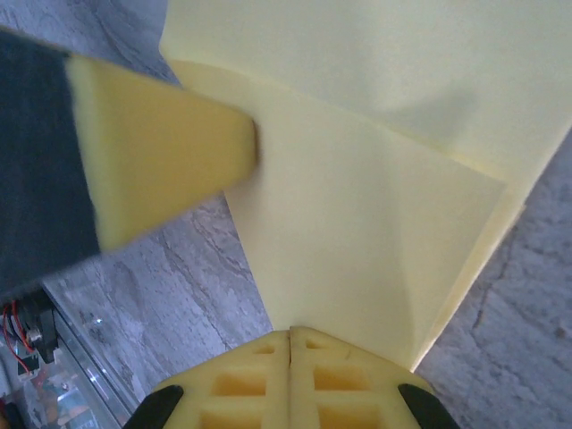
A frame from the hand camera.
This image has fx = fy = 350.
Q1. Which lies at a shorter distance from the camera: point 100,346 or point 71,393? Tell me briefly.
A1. Point 100,346, I think.

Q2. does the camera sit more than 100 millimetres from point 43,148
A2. No.

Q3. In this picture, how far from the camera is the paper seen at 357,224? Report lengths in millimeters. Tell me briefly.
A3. Somewhere near 74 millimetres.

